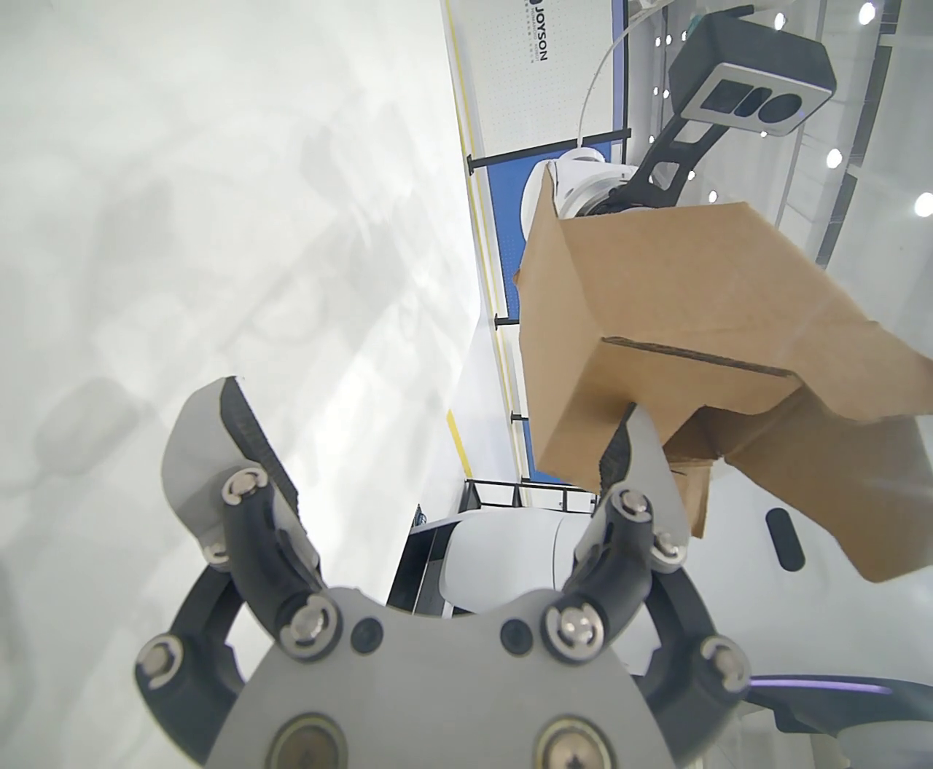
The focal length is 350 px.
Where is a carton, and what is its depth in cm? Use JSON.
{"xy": [697, 316], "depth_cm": 10.8}
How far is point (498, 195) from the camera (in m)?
2.90
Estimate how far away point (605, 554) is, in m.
0.08
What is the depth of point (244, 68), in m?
0.18
